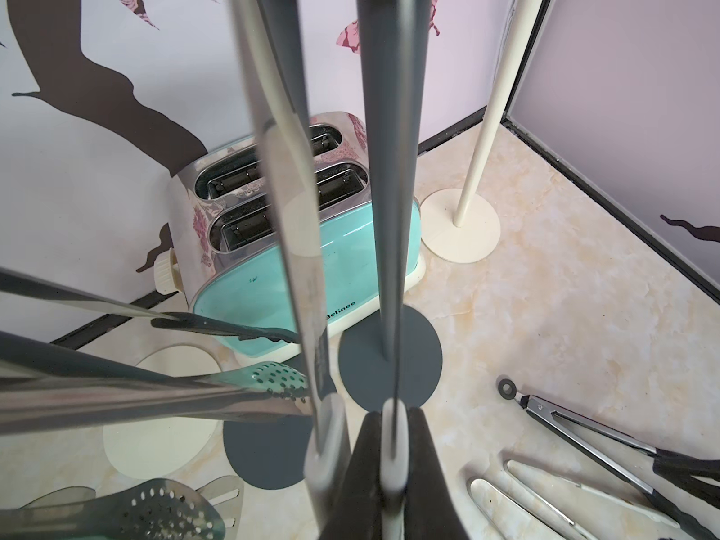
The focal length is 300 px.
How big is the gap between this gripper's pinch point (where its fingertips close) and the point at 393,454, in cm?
2.5

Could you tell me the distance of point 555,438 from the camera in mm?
354

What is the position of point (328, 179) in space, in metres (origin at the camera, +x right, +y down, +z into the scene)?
(-0.030, -0.086, 0.306)

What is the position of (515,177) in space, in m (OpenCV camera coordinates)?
(0.287, -0.159, 0.524)

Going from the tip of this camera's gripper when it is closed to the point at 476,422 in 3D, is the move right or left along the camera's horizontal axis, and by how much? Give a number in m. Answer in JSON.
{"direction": "right", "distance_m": 0.137}

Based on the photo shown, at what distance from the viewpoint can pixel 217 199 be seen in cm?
29.2

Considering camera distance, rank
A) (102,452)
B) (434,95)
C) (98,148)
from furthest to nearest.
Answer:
(434,95)
(102,452)
(98,148)

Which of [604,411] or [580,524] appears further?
[604,411]

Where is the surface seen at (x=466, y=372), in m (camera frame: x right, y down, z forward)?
(0.144, 0.128, 0.395)

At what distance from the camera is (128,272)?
46.0cm

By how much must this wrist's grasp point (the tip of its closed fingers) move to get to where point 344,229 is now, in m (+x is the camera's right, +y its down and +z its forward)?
(-0.023, -0.082, 0.178)

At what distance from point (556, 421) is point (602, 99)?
50.4cm

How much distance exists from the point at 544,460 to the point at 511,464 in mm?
42

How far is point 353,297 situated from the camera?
36.6 centimetres

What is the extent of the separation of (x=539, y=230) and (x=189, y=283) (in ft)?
1.63

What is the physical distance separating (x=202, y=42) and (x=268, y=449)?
0.42 metres

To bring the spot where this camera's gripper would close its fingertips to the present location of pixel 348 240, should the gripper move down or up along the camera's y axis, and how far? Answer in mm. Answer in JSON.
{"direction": "up", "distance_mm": 73}

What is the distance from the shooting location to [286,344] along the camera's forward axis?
0.39 metres

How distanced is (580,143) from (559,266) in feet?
0.90

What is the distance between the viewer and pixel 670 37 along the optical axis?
37.0cm

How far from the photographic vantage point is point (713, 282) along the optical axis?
45.8 centimetres

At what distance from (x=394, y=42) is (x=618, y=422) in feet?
1.60

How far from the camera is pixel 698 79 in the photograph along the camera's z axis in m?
0.37

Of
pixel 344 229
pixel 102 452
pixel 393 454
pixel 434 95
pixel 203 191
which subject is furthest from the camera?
pixel 434 95

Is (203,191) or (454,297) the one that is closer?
(203,191)

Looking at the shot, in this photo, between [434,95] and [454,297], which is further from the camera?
[434,95]

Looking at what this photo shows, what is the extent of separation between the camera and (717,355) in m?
0.38
